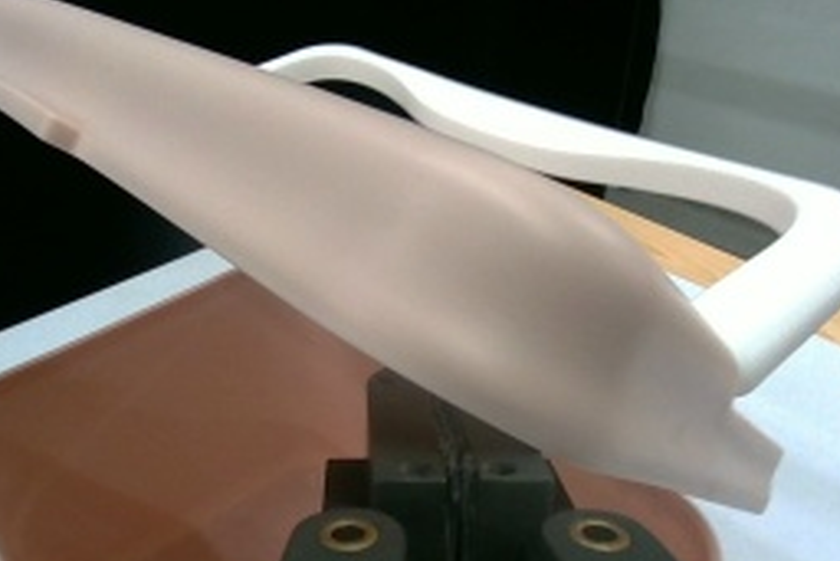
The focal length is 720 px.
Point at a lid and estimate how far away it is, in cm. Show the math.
Location: (382, 250)
Edge pixels: (317, 319), (425, 128)
Apparent size = sqrt((425 - 317)^2 + (319 - 128)^2) = 219 px
Physical size: about 2.6 cm
Depth = focal length * physical size / apparent size = 720 * 2.6 / 219 = 8.5 cm
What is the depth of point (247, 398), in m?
0.341
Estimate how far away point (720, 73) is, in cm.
160.2
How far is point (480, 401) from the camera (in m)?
0.078
